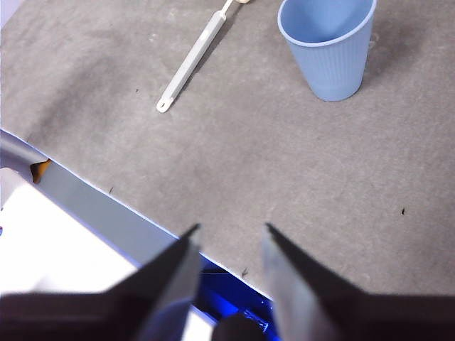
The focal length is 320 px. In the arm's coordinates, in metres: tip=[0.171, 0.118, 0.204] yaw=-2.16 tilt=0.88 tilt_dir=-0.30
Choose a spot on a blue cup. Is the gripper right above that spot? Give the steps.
Blue cup: pixel (325, 32)
Going straight down, the gripper lands at: (299, 287)
Error right in the picture ≈ 0.058 m
Error up in the picture ≈ 0.250 m
Picture right, in the arm's axes = (cos(yaw), sin(yaw)) = (cos(-2.16), sin(-2.16)) = (-0.556, -0.831)
Picture up, in the arm's axes = (-sin(yaw), cos(yaw)) = (0.831, -0.556)
Move = error right × picture right + error up × picture up = 0.058 × (-0.556, -0.831) + 0.250 × (0.831, -0.556) = (0.176, -0.187) m
New position = tip + move = (0.171, 0.118) + (0.176, -0.187) = (0.347, -0.069) m
Length of the move = √(0.176² + (-0.187)²) = 0.257 m
Lined up (within 0.02 m)? 0.257 ≥ 0.02, so no
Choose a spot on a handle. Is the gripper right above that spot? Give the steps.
Handle: pixel (215, 23)
Going straight down, the gripper lands at: (299, 287)
Error right in the picture ≈ -0.084 m
Error up in the picture ≈ 0.359 m
Picture right, in the arm's axes = (cos(yaw), sin(yaw)) = (cos(-2.16), sin(-2.16)) = (-0.556, -0.831)
Picture up, in the arm's axes = (-sin(yaw), cos(yaw)) = (0.831, -0.556)
Move = error right × picture right + error up × picture up = -0.084 × (-0.556, -0.831) + 0.359 × (0.831, -0.556) = (0.345, -0.130) m
New position = tip + move = (0.171, 0.118) + (0.345, -0.130) = (0.516, -0.012) m
Length of the move = √(0.345² + (-0.130)²) = 0.369 m
Lined up (within 0.02 m)? 0.369 ≥ 0.02, so no
